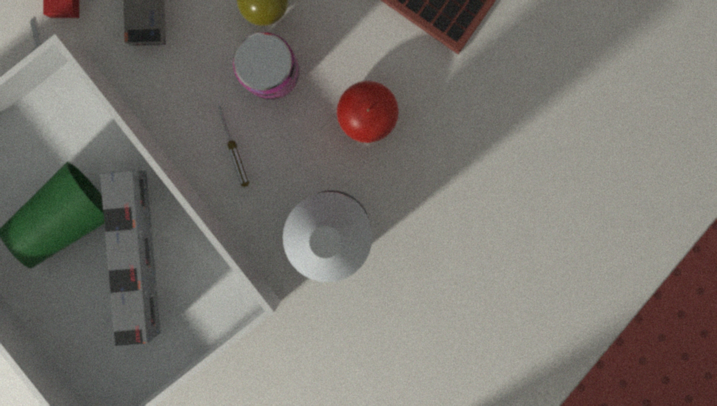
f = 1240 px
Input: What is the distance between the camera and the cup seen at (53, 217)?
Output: 1.37 metres.
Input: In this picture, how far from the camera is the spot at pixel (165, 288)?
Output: 1.45 metres.
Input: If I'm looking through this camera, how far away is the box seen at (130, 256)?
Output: 1.36 metres.
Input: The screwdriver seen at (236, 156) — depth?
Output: 1.44 metres.
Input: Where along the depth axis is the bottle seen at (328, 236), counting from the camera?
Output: 1.14 metres.
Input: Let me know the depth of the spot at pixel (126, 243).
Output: 1.36 metres.
